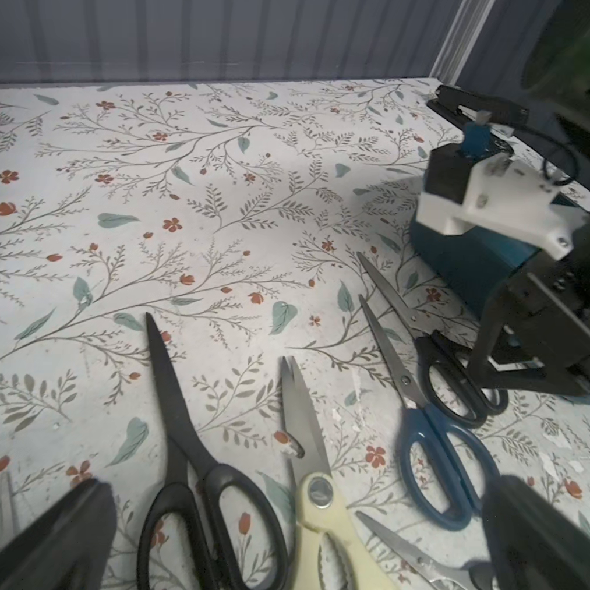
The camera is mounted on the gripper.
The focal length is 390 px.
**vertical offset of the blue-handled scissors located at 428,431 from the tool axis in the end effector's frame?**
Move the gripper 11.7 centimeters down.

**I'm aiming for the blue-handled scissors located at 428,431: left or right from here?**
Should be right.

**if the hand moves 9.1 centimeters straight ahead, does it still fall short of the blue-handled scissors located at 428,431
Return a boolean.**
True

